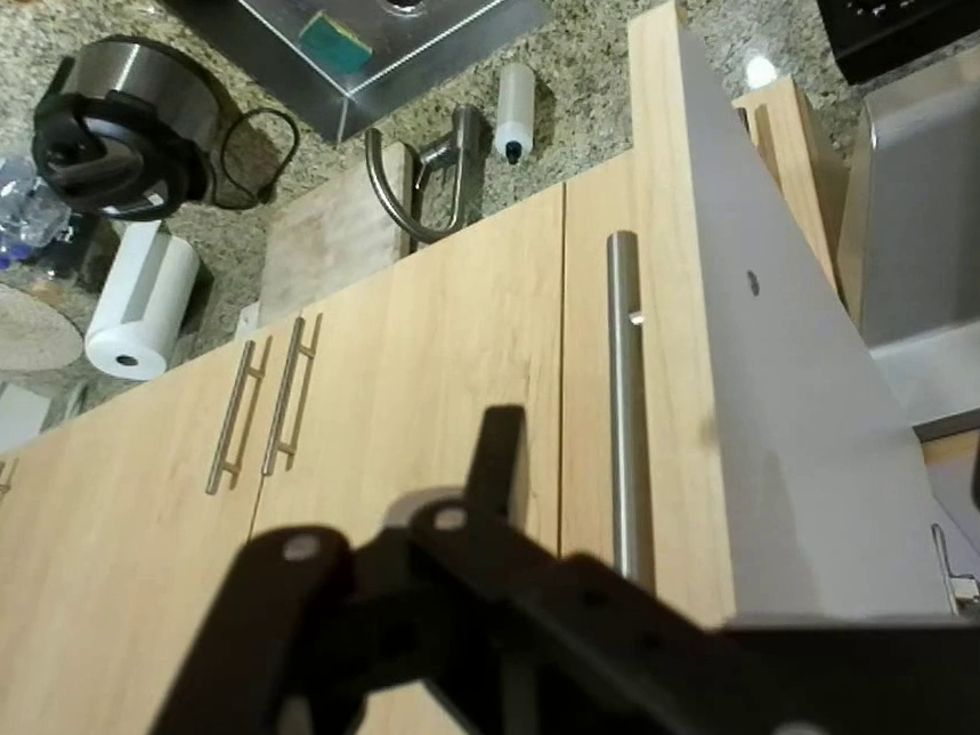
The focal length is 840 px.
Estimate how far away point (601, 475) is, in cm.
65.3
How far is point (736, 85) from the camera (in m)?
1.226
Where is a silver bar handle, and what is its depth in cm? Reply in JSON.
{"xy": [278, 445], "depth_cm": 90.3}
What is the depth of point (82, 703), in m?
0.887
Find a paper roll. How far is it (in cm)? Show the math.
Location: (131, 337)
Edges: (120, 376), (162, 233)
Size in pixels = sqrt((162 - 120)**2 + (376 - 233)**2) = 149 px
Physical size ~ 29.5 cm
Depth = focal length * physical size / size in pixels = 840 * 29.5 / 149 = 166.3 cm
